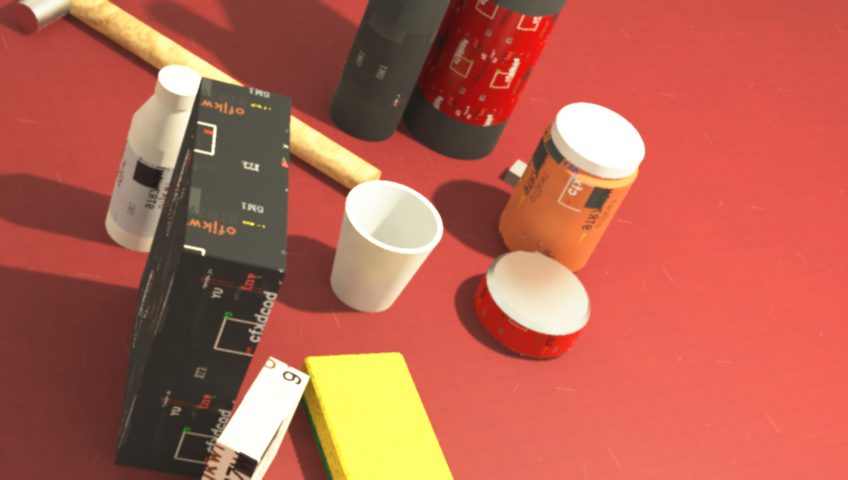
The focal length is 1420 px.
point (x=205, y=185) or point (x=525, y=260) farther away = point (x=525, y=260)
point (x=165, y=372) or the jar at (x=572, y=185) farther away = jar at (x=572, y=185)
sensor-to-cup at (x=376, y=264) distance (centimeters) = 101
the can at (x=532, y=304) depth value (centimeters) = 106
